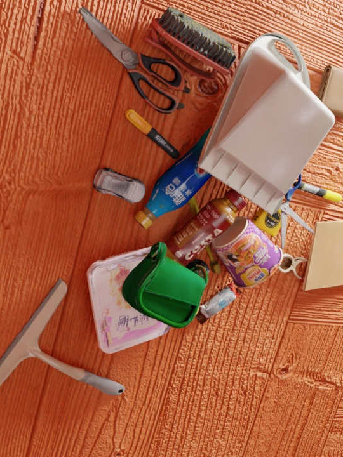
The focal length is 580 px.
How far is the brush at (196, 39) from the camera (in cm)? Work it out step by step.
Edges: (152, 22), (230, 72)
Actual size parallel to the image plane ≈ 14.8 cm
Apparent size = √((230 − 152)² + (72 − 22)²) = 93 px
Distance = focal length × actual size / apparent size = 580 × 14.8 / 93 = 92.3 cm
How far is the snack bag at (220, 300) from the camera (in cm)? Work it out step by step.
Edges: (197, 319), (237, 287)
Actual size parallel to the image plane ≈ 10.0 cm
Apparent size = √((237 − 197)² + (319 − 287)²) = 51 px
Distance = focal length × actual size / apparent size = 580 × 10.0 / 51 = 113.7 cm
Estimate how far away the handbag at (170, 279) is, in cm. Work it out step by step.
Edges: (133, 268), (195, 315)
Actual size parallel to the image plane ≈ 13.0 cm
Apparent size = √((195 − 133)² + (315 − 268)²) = 78 px
Distance = focal length × actual size / apparent size = 580 × 13.0 / 78 = 96.7 cm
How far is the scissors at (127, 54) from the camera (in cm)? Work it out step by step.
Edges: (83, 7), (183, 107)
Actual size parallel to the image plane ≈ 22.1 cm
Apparent size = √((183 − 83)² + (107 − 7)²) = 141 px
Distance = focal length × actual size / apparent size = 580 × 22.1 / 141 = 90.9 cm
